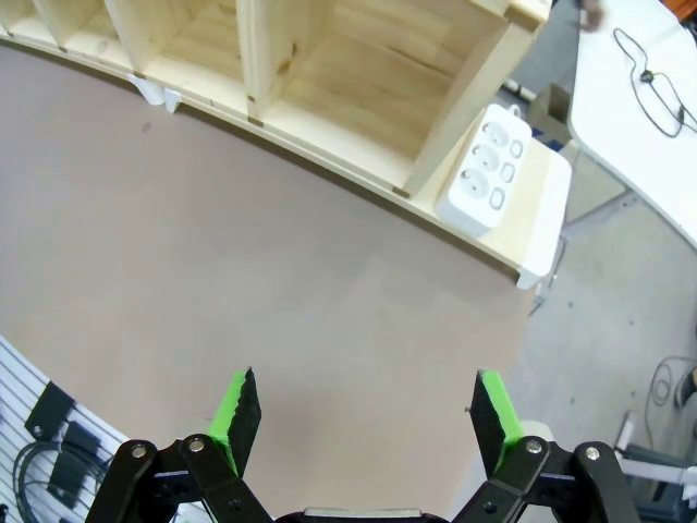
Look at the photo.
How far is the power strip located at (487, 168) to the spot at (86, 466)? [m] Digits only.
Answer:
0.725
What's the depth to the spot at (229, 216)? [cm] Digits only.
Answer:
46.9
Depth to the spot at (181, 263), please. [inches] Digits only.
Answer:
17.6
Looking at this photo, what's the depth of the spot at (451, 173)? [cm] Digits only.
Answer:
44.9
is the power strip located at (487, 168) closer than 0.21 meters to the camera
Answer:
nope
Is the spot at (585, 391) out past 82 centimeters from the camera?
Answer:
yep
